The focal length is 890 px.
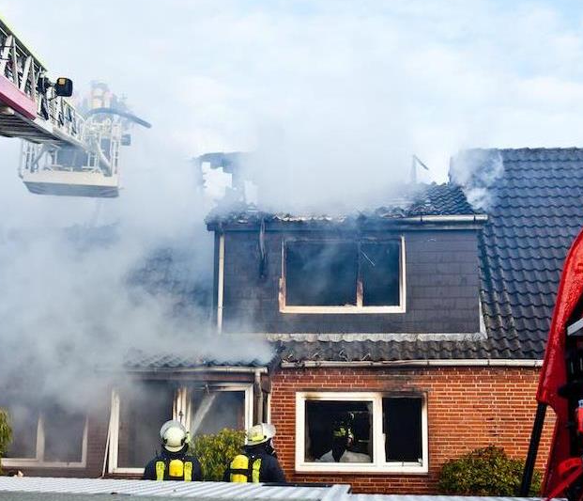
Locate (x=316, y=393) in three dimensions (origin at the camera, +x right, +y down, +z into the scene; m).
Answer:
(0.37, 2.08, 12.92)

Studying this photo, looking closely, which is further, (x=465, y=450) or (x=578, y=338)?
(x=465, y=450)

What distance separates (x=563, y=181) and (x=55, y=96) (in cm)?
1002

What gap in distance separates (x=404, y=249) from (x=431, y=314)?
1.09 m

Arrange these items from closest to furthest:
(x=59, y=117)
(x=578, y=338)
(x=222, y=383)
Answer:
(x=578, y=338), (x=59, y=117), (x=222, y=383)

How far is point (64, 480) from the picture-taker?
23.2 feet

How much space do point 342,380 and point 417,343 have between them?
1293 millimetres

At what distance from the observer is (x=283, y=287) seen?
14.0 meters

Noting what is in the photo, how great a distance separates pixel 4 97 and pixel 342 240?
700 cm

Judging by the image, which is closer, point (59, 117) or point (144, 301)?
point (59, 117)

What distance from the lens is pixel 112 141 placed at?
12878 millimetres

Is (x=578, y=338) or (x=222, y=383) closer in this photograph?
(x=578, y=338)

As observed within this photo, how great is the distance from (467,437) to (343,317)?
8.45 feet

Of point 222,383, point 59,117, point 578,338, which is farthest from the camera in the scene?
point 222,383

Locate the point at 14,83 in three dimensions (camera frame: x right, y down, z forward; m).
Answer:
(-2.67, -1.61, 8.55)

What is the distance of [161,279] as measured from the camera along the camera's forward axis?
1474cm

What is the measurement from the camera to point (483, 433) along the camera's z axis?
12.7 meters

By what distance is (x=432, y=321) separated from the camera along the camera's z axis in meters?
13.6

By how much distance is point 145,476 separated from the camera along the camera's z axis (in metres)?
8.03

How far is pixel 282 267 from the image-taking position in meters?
13.9

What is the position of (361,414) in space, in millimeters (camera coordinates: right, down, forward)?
(1031, 2391, 12994)

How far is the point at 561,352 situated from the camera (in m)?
5.64

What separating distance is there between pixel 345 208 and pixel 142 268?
3630 mm
